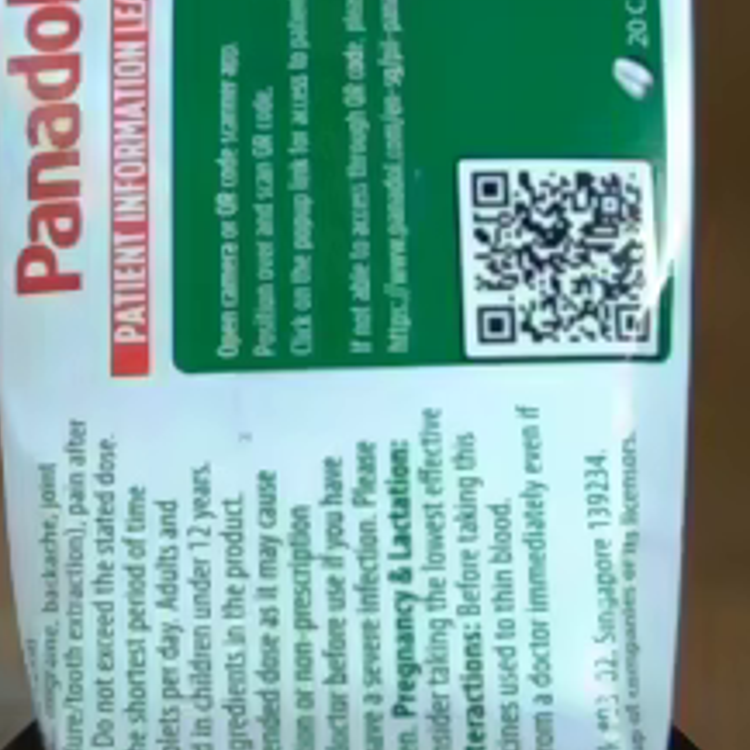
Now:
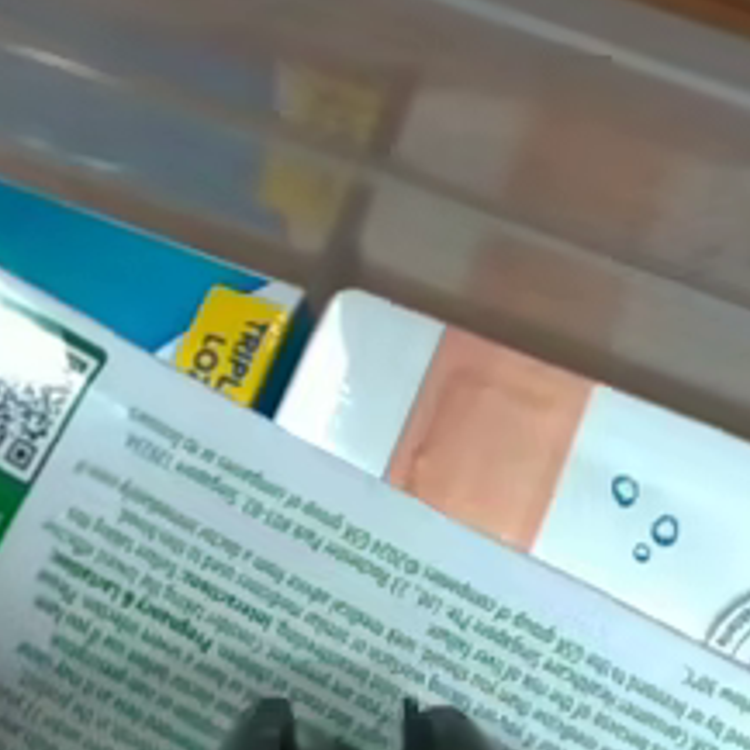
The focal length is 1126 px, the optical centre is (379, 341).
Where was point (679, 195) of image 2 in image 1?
out of view
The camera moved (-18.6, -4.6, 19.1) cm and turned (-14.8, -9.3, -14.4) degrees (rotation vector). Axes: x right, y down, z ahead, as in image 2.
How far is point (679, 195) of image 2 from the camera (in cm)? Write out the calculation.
Same point in image 1: out of view, so can't triangulate
Estimated depth ≈ 19.5 cm
